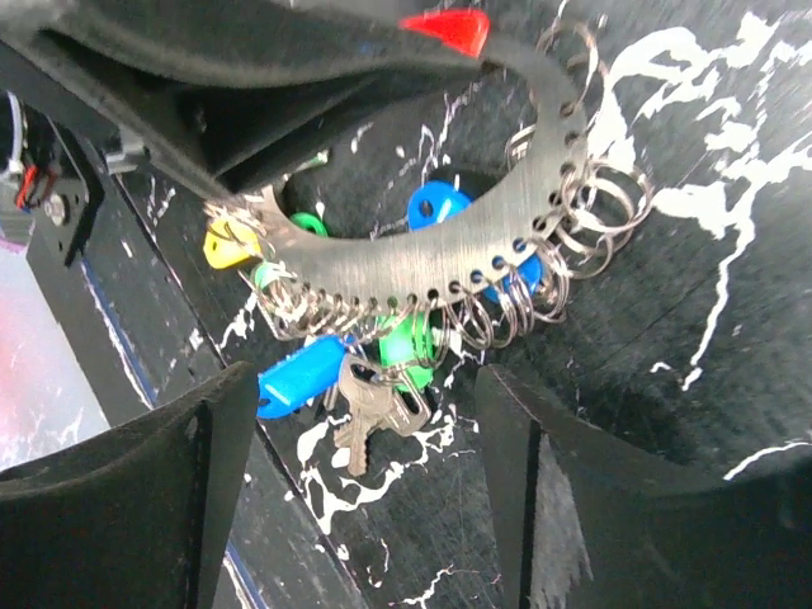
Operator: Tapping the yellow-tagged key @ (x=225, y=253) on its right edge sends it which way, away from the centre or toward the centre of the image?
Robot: away from the centre
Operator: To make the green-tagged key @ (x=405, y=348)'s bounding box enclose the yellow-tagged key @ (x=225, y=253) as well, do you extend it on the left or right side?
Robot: left
